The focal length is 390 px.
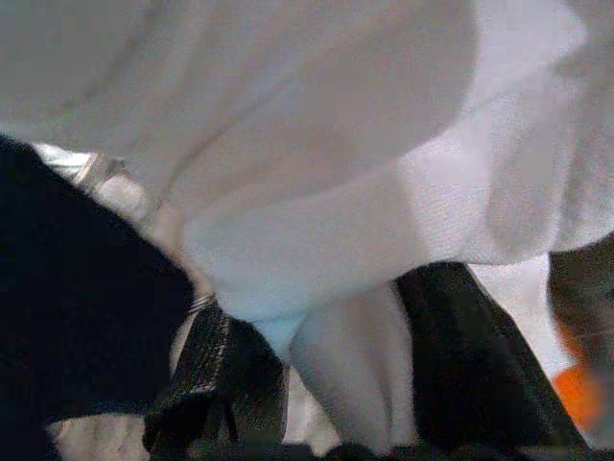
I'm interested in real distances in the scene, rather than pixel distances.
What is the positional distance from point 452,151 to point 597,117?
2.6 cm

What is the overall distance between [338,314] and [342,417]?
16mm

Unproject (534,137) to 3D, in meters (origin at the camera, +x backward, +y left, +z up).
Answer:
(-0.064, -0.038, 0.015)

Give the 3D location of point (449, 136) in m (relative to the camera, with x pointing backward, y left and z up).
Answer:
(-0.061, -0.023, 0.014)

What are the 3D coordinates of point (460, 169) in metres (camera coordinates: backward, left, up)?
(-0.062, -0.025, 0.009)

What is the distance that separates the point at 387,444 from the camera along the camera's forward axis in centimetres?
5.8

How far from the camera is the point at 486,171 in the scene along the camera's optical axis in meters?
0.063

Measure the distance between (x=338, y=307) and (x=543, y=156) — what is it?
0.141ft

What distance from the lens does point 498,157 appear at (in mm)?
63

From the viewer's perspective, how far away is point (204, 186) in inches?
2.46

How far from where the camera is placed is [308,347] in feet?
0.199

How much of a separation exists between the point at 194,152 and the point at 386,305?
0.040 meters

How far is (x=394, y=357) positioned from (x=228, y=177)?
0.125 feet

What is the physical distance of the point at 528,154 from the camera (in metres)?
0.064

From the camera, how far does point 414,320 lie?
61mm

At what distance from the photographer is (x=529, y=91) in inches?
2.42

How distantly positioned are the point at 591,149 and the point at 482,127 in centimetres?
2.1

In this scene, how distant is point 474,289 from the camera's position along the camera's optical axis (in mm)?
63
